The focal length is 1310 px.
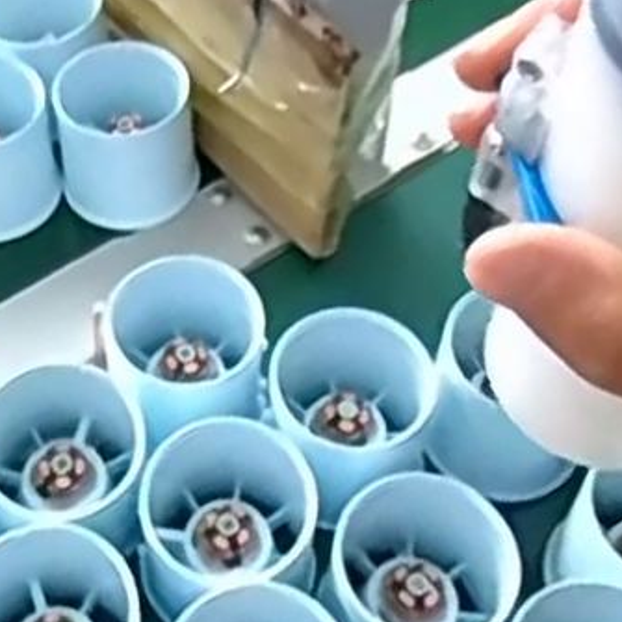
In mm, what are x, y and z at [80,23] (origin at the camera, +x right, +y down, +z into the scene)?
(-93, -117, 522)

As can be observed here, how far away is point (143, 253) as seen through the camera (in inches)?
20.29

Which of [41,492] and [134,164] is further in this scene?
[134,164]

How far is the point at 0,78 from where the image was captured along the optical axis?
0.50 meters

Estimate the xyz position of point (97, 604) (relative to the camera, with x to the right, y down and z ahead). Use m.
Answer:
(-0.066, 0.090, 0.410)

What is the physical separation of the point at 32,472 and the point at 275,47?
0.16 m

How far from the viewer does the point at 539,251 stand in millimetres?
235

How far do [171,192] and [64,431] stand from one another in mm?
122

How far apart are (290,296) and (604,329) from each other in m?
0.29

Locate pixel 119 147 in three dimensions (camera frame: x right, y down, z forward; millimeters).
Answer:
(-74, -63, 504)

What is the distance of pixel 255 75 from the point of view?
460 mm

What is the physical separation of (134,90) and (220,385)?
13.9 centimetres

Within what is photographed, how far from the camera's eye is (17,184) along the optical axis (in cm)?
50.4

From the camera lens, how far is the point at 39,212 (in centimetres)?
51.4

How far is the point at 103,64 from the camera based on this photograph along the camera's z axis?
50.0cm

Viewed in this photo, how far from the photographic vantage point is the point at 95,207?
0.51m

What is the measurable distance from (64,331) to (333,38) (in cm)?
16.4

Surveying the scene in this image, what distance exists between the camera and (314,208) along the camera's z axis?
1.564 feet

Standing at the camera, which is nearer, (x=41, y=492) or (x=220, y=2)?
(x=41, y=492)
